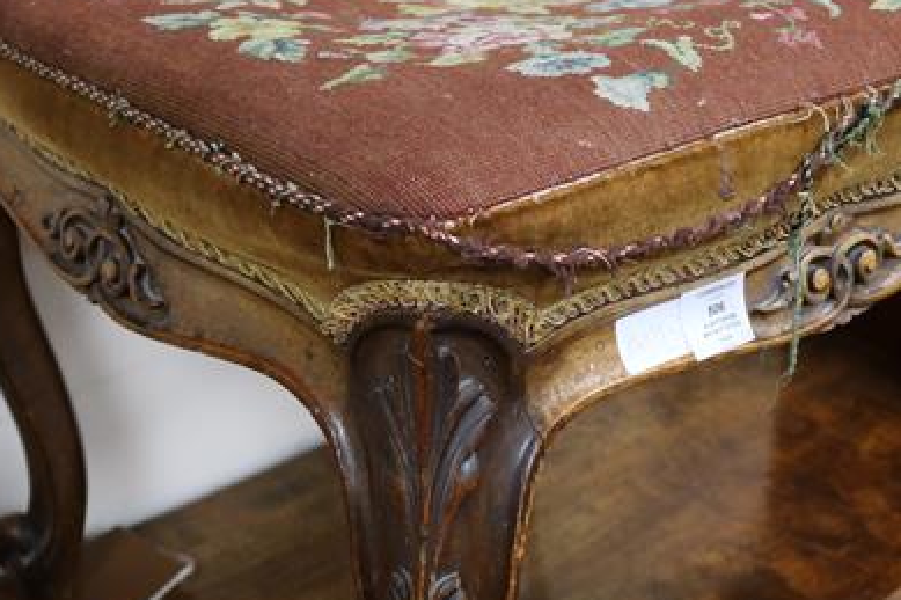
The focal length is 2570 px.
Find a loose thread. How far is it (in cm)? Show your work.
Pixel: (797, 283)
Edge pixels: (786, 385), (804, 186)
Apparent span = sqrt((804 - 786)^2 + (385 - 186)^2) = 200 px
True span ≈ 10.1 cm
Depth = focal length * true span / apparent span = 2570 * 10.1 / 200 = 129.8 cm
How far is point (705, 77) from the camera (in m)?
1.229
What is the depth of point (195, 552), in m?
1.836
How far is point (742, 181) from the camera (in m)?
1.237
